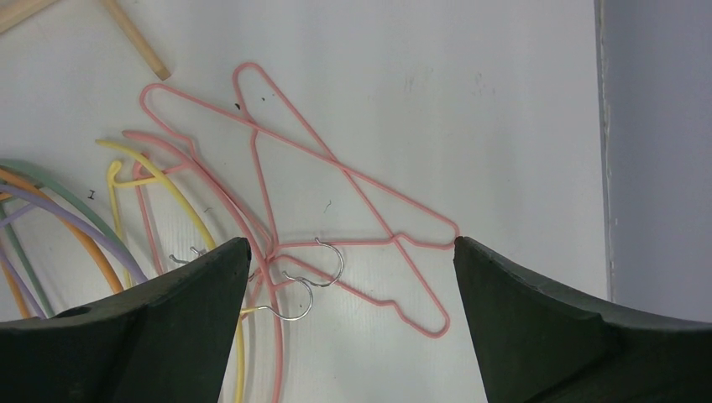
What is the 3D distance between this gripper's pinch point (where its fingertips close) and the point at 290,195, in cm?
28.4

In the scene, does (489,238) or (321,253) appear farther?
(489,238)

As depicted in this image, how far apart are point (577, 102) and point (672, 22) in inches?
5.03

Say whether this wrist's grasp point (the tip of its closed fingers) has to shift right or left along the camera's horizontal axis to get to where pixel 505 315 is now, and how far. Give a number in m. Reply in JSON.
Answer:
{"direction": "right", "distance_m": 0.043}

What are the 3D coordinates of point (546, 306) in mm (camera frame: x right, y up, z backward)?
(42, -23, -79)

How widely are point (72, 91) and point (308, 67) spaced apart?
0.26m

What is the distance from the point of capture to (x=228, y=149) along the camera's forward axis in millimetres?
415

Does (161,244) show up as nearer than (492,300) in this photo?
No

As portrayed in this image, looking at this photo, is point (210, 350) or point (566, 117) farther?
point (566, 117)

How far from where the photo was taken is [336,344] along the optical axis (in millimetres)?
425

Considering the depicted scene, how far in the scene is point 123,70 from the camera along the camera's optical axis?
1.316ft

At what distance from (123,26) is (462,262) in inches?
17.15

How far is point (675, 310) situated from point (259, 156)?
531mm

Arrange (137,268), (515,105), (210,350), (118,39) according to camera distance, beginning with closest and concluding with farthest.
(210,350) < (137,268) < (118,39) < (515,105)

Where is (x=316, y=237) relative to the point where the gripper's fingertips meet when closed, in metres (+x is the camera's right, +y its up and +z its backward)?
(-0.042, -0.023, -0.276)

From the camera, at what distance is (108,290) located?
1.289 ft

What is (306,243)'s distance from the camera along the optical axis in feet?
1.37

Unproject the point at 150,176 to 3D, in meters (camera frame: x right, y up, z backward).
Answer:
(-0.224, 0.029, -0.397)

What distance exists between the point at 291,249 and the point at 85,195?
0.759ft

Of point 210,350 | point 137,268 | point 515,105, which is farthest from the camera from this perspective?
point 515,105

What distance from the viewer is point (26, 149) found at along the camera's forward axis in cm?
38.6

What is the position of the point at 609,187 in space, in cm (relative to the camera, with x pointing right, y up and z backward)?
(34.4, 2.0, -48.5)

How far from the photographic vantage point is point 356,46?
439 millimetres

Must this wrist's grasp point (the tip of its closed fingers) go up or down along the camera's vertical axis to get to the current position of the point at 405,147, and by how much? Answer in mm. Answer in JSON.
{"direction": "up", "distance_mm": 84}

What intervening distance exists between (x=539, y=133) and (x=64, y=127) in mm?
561

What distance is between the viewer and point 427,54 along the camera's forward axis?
1.479 feet

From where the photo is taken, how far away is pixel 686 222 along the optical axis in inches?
16.64
